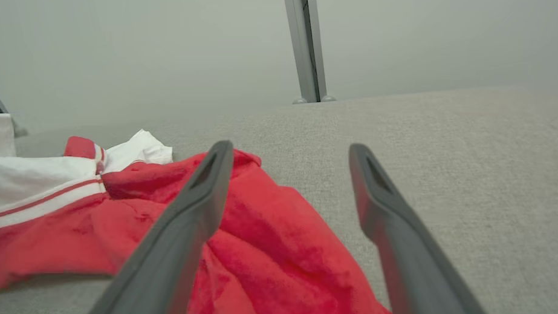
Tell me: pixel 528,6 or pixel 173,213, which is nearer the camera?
pixel 173,213
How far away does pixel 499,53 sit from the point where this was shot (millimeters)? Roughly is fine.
556 mm
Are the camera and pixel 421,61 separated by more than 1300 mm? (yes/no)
no
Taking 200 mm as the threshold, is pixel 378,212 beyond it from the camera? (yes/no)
no
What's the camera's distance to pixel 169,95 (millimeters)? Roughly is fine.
781 mm
